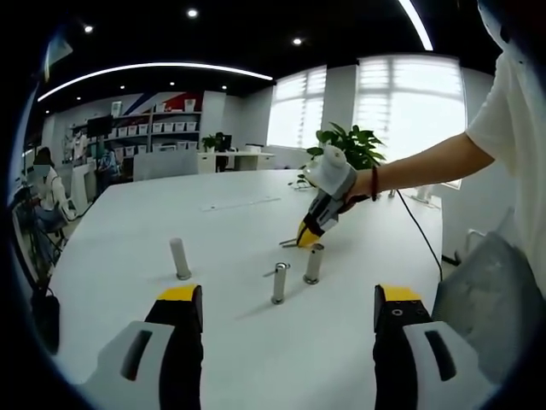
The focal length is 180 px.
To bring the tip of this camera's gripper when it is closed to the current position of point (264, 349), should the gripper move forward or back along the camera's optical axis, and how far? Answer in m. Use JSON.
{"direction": "forward", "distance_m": 0.036}

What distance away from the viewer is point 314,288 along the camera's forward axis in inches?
10.12

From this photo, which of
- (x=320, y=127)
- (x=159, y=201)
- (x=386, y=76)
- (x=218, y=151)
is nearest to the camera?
(x=159, y=201)

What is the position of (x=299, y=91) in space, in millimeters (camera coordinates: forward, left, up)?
(3313, -322, 2517)

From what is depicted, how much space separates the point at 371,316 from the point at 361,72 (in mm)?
3275

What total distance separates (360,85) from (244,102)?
4.03m

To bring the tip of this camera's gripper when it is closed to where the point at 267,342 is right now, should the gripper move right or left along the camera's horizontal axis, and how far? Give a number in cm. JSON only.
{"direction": "left", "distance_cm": 2.3}

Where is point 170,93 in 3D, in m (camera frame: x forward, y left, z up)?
(3.704, 3.379, 3.381)

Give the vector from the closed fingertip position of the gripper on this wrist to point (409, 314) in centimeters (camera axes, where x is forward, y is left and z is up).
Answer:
(-5.4, -5.7, 0.6)

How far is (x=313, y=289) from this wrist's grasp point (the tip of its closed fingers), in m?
0.16

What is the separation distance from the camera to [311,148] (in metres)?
0.90

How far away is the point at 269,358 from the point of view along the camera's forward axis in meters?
0.14

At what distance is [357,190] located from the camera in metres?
0.30

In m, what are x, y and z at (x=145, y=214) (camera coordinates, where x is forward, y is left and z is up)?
(0.412, 0.408, -0.019)

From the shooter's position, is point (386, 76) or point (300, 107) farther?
point (300, 107)

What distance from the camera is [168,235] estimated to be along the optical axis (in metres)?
0.34

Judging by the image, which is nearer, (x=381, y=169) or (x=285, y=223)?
(x=381, y=169)

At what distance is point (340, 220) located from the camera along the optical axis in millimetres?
533

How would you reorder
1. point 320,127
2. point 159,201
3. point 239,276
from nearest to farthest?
point 239,276, point 159,201, point 320,127

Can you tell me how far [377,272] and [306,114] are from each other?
3.59 metres

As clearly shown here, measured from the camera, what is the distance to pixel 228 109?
479.6cm

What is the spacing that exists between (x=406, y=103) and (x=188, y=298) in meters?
2.83

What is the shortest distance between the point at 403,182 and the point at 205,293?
0.36 meters

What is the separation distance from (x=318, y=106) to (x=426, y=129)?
2027mm

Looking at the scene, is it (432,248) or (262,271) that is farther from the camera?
(432,248)

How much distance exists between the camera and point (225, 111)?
15.629ft

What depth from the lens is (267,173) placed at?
1186mm
